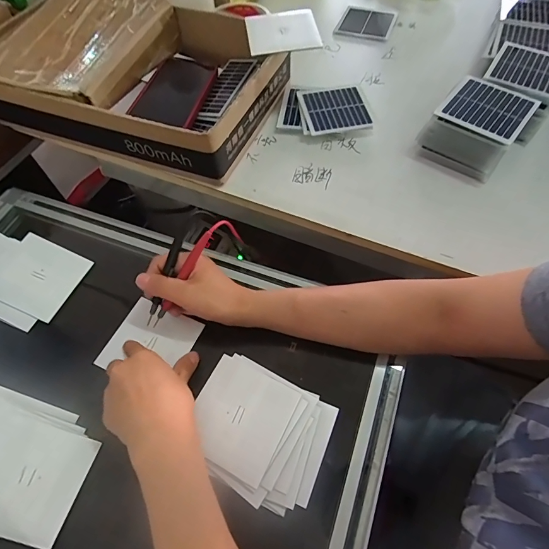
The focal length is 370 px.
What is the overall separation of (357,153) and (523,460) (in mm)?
365

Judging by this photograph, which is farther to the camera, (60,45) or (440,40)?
(440,40)

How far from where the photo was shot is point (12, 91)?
1.474 feet

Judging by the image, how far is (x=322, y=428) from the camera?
0.355m

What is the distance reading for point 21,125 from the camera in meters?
0.521

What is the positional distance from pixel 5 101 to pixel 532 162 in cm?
65.7

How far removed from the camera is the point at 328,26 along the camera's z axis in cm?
63.4

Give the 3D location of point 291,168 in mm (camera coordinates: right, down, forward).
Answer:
(22, -132, 465)

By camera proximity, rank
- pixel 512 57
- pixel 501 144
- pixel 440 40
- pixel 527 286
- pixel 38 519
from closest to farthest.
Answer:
pixel 527 286 → pixel 38 519 → pixel 501 144 → pixel 512 57 → pixel 440 40

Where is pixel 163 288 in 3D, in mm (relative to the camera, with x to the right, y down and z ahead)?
(-113, 14, 378)

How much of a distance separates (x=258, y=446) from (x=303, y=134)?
0.371 m

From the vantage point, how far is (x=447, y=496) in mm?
444

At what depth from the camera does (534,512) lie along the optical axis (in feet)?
0.753

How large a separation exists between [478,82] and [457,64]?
0.322 meters

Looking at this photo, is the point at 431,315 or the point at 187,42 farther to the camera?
the point at 187,42

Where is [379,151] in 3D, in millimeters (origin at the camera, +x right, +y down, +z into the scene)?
(135, -157, 479)

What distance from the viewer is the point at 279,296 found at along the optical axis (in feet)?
1.239

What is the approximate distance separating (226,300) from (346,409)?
1.137 feet

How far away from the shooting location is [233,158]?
45.0cm

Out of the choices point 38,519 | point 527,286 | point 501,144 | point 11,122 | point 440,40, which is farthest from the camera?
point 440,40

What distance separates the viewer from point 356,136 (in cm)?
48.1

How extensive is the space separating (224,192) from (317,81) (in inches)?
11.14

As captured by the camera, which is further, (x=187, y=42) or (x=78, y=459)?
(x=187, y=42)
